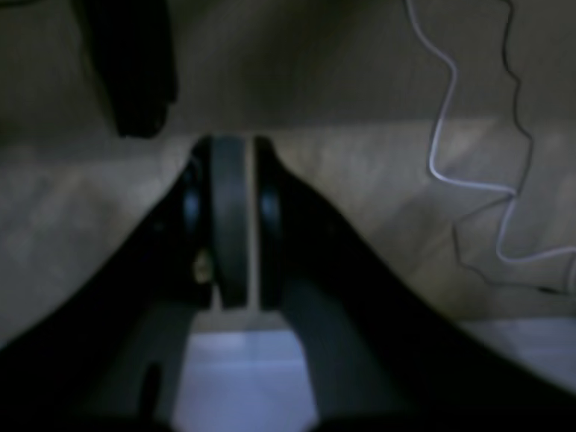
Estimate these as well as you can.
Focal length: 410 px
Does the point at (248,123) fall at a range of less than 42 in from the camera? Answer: Yes
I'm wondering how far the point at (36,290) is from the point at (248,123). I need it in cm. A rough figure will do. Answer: 65 cm
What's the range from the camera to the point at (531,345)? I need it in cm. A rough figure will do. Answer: 120 cm
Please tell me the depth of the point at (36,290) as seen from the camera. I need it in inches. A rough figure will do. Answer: 36 in
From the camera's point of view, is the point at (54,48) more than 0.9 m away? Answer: No
